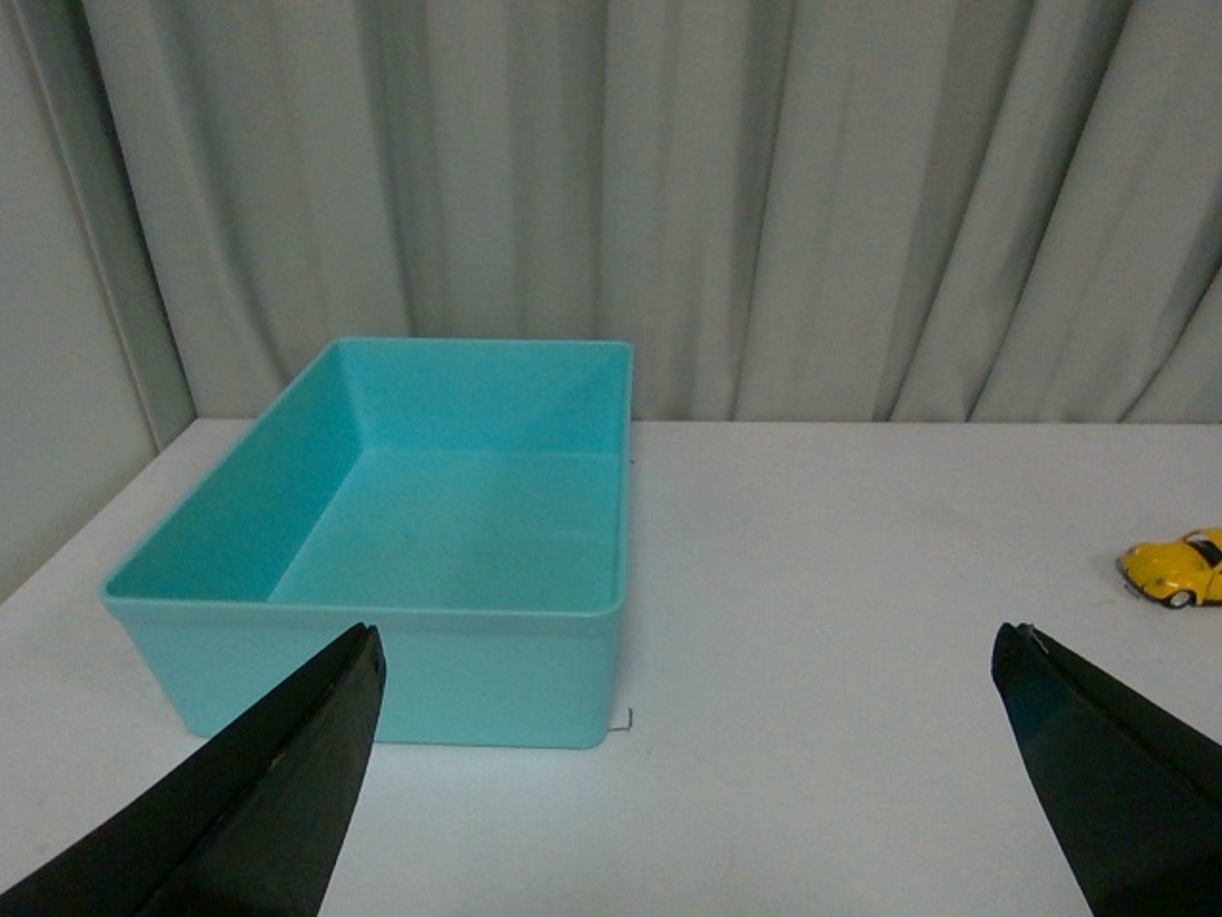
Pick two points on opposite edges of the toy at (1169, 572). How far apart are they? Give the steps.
Real span: about 4.2 cm
Edge pixels: (1169, 541), (1169, 606)
Apparent span = 606 - 541 = 65 px
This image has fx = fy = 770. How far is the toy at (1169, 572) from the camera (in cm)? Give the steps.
Distance = focal length * real span / apparent span = 770 * 4.2 / 65 = 49.8 cm
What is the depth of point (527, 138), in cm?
52.9
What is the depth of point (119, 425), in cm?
60.3
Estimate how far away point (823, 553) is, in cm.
55.6
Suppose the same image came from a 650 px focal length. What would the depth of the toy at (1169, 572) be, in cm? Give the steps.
Distance = focal length * real span / apparent span = 650 * 4.2 / 65 = 42.0 cm
